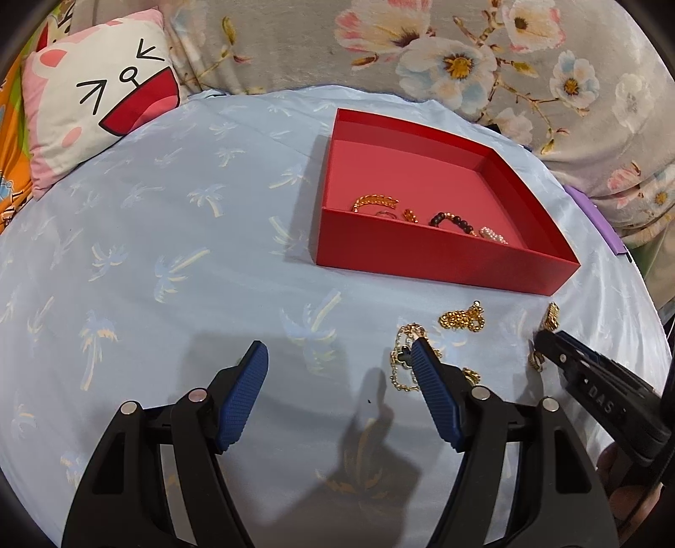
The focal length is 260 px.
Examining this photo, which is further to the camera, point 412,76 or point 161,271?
point 412,76

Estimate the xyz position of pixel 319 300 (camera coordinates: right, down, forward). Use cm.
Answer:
(-1.2, 1.7, 16.2)

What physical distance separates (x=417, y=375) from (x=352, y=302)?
0.072 meters

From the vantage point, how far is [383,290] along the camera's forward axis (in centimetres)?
17.5

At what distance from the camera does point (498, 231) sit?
0.820ft

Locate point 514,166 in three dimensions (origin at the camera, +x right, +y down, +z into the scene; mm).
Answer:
(342, -207, 385)

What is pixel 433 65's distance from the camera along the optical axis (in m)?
0.382

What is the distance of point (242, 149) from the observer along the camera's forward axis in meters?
0.281

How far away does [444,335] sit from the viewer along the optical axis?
6.21 inches

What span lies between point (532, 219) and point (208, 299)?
32.9 cm

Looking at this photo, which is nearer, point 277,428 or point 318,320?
point 277,428

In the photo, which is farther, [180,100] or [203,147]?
[180,100]

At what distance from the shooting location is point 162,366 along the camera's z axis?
11.6 cm

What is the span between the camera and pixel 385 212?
0.753ft

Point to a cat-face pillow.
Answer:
(97,92)

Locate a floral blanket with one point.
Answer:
(463,55)

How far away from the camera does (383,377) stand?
13.6 centimetres

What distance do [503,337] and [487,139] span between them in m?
0.445

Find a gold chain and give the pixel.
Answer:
(405, 358)
